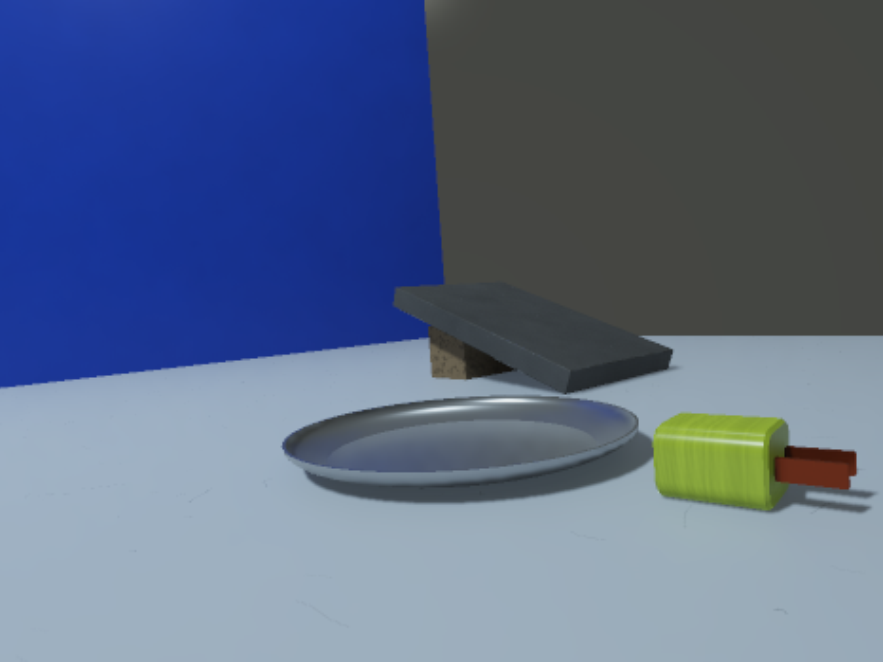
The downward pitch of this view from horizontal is 3 deg.
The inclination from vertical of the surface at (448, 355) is 0 deg.
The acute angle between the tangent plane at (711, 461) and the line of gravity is 0 deg.
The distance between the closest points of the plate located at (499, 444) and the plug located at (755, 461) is 1.8 cm.
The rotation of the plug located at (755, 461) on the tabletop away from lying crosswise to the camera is 39 deg.
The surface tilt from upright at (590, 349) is 70 deg.
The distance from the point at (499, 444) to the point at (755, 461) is 10.6 cm.
